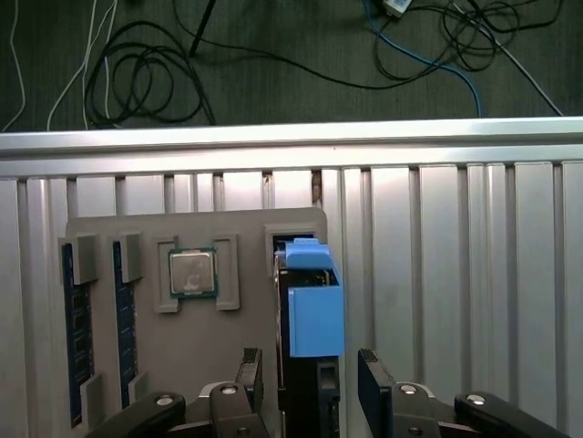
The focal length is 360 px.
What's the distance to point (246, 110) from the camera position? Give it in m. 1.12 m or so.
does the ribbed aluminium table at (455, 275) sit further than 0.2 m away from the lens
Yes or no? yes
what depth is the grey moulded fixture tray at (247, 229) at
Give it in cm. 29 cm or so.
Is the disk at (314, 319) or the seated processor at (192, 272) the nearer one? Pretty sure it's the disk.
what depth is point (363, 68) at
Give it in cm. Estimated at 112 cm.
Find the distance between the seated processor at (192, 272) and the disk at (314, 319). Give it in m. ~0.16 m
